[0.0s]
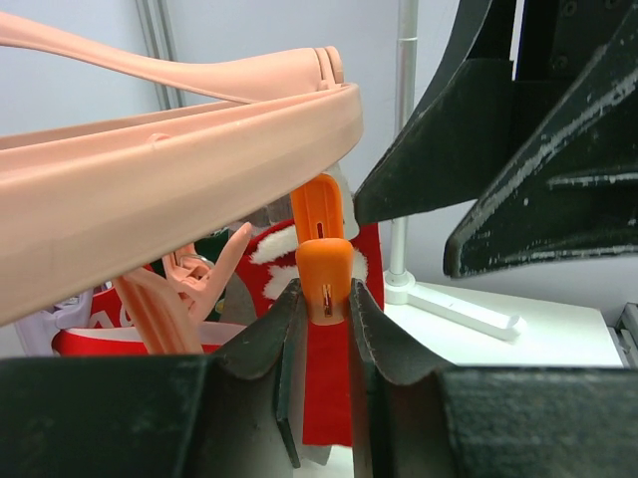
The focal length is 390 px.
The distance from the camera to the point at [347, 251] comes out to 13 cm.
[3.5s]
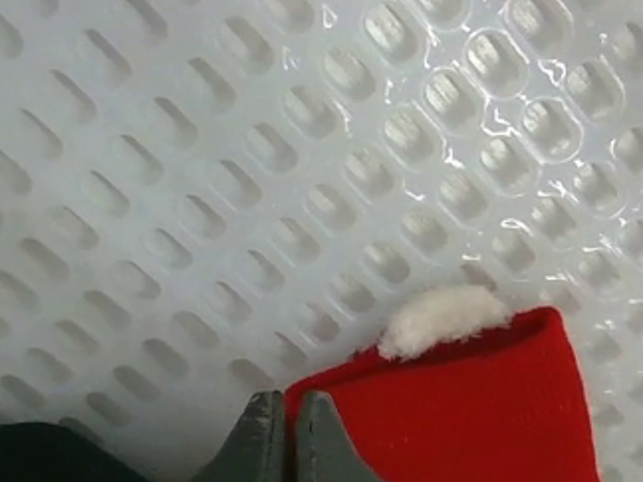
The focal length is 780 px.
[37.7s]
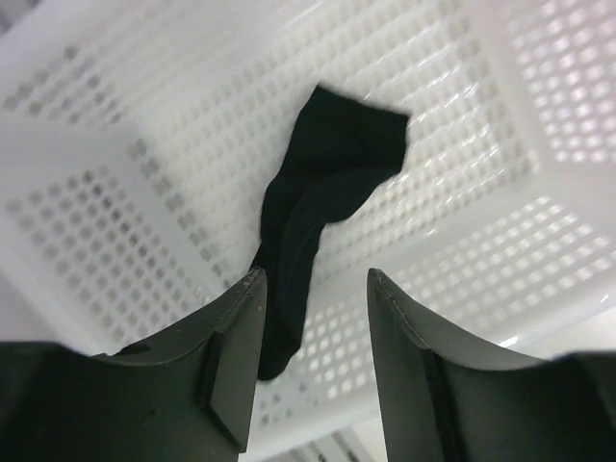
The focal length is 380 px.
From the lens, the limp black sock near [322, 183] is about 26 cm away.
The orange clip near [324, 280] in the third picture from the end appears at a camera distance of 13 cm.
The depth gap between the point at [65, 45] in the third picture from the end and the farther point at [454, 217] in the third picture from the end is 44 cm.
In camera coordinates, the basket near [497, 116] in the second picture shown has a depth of 14 cm.
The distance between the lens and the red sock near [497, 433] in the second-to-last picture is 16 cm.
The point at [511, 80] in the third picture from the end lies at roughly 17 cm from the camera.
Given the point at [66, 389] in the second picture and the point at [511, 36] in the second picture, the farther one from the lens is the point at [66, 389] in the second picture.
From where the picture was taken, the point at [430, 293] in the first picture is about 58 cm away.
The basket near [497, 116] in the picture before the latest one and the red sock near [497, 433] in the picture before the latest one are 6 cm apart.
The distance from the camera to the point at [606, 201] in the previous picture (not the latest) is 15 cm.
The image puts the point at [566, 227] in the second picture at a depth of 15 cm.
